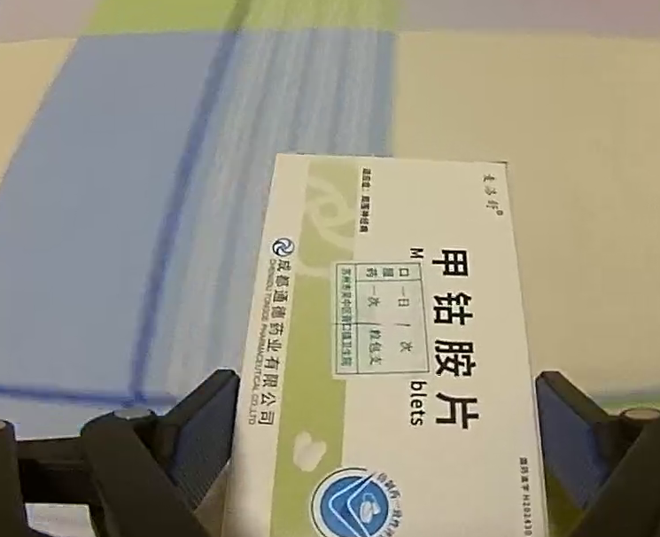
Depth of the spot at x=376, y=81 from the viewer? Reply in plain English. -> From the viewpoint of this photo, the spot at x=376, y=81 is 10.0 inches away.
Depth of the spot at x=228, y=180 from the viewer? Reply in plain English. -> From the viewpoint of this photo, the spot at x=228, y=180 is 8.9 inches away.
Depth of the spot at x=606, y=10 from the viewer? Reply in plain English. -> From the viewpoint of this photo, the spot at x=606, y=10 is 11.1 inches away.
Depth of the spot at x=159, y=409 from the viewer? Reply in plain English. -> From the viewpoint of this photo, the spot at x=159, y=409 is 7.0 inches away.
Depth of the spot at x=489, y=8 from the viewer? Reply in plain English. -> From the viewpoint of this photo, the spot at x=489, y=8 is 11.1 inches away.
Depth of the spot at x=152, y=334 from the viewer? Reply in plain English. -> From the viewpoint of this photo, the spot at x=152, y=334 is 7.6 inches away.
